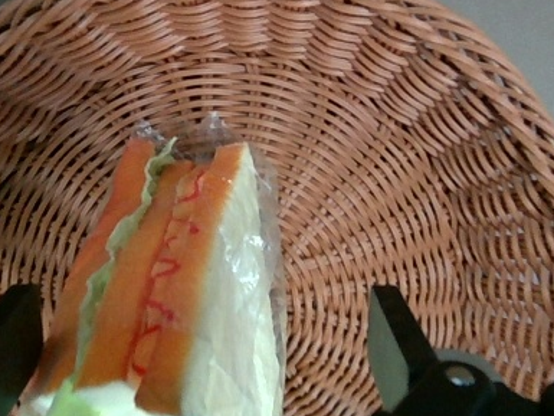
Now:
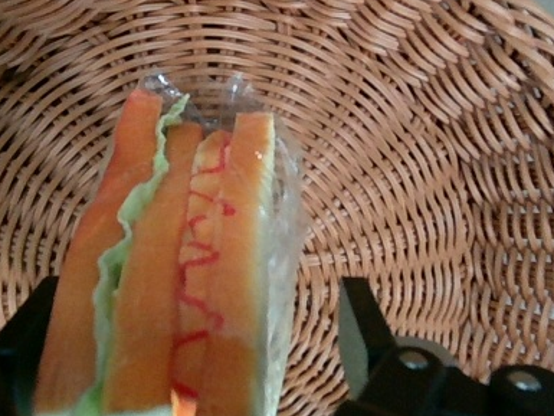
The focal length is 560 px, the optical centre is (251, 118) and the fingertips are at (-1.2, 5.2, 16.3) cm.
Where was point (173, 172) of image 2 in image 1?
[157, 204]
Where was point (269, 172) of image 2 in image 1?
[235, 193]
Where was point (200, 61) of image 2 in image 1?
[185, 108]
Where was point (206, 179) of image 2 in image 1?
[183, 206]
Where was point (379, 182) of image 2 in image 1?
[357, 186]
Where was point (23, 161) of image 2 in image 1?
[52, 217]
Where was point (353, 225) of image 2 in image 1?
[341, 228]
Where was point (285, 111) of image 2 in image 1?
[264, 138]
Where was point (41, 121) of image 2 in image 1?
[61, 180]
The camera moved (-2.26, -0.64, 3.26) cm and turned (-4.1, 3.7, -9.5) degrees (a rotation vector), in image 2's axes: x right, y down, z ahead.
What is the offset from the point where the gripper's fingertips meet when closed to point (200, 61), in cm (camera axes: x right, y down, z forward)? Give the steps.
In image 1: (185, 108)
Lens distortion: small
Without the rotation = (185, 108) rotated by (4.1, -3.7, 9.5) degrees = (154, 54)
Disparity in x = 154 − 200 = -46 px
Pixels from centre = 154 − 251 = -97 px
Depth = (focal length × move right − pixels from centre × move ahead) / disparity = (560 × (-2.26) − (-97) × 3.26) / (-46) = (-1265.6 − (-316.22)) / (-46) = -949.38 / (-46) = 20.6 cm
Right of the camera = (x − centre x) × depth / focal length = (200 − 251) × 20.6 / 560 = -1.9 cm
Down from the camera = (y − centre y) × depth / focal length = (61 − 118) × 20.6 / 560 = -2.1 cm
From the fingertips = (right, down, depth) − fingertips = (-1.9, -2.1, 20.6) − (-1.2, 5.2, 16.3) = (-0.7, -7.3, 4.3) cm
Is that point where the fingertips would close? no
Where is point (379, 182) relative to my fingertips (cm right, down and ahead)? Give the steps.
In image 1: (357, 186)
Lens distortion: small
Without the rotation = (357, 186) rotated by (4.1, -3.7, 9.5) degrees = (310, 159)
Disparity in x = 310 − 379 = -69 px
Pixels from centre = 310 − 251 = 59 px
Depth = (focal length × move right − pixels from centre × move ahead) / disparity = (560 × (-2.26) − 59 × 3.26) / (-69) = (-1265.6 − 192.34) / (-69) = -1457.94 / (-69) = 21.1 cm
Right of the camera = (x − centre x) × depth / focal length = (379 − 251) × 21.1 / 560 = 4.8 cm
Down from the camera = (y − centre y) × depth / focal length = (182 − 118) × 21.1 / 560 = 2.4 cm
From the fingertips = (right, down, depth) − fingertips = (4.8, 2.4, 21.1) − (-1.2, 5.2, 16.3) = (6.0, -2.8, 4.8) cm
Is that point where the fingertips would close? no
